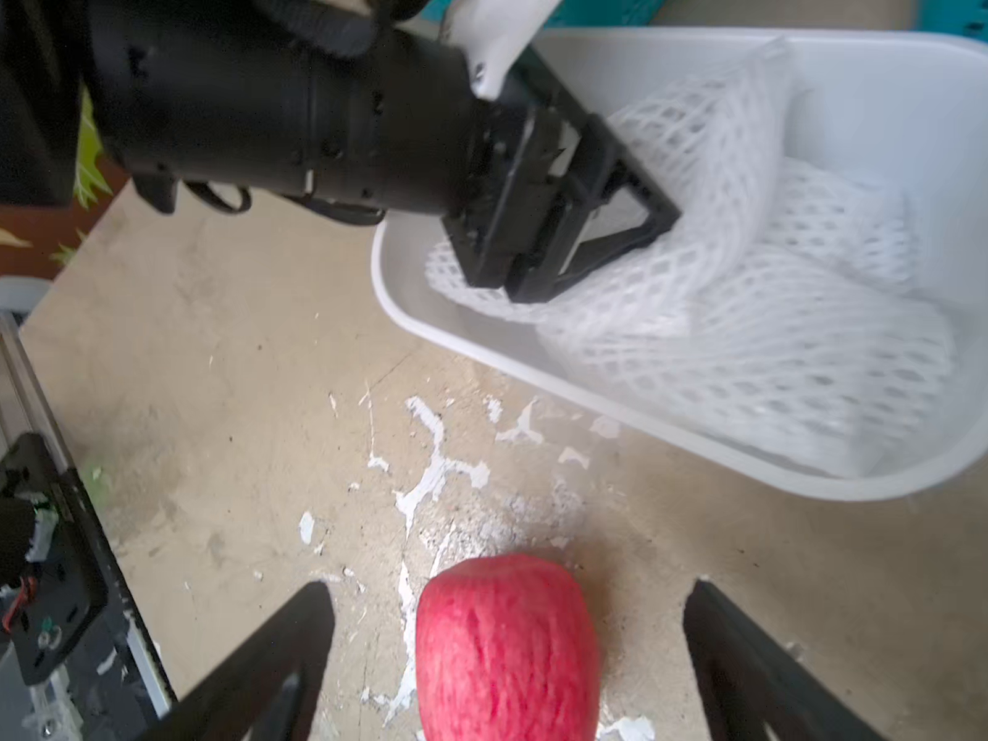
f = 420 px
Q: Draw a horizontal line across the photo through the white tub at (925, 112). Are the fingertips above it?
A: no
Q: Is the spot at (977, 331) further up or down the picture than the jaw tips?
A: up
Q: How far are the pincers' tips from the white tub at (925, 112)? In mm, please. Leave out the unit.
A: 222
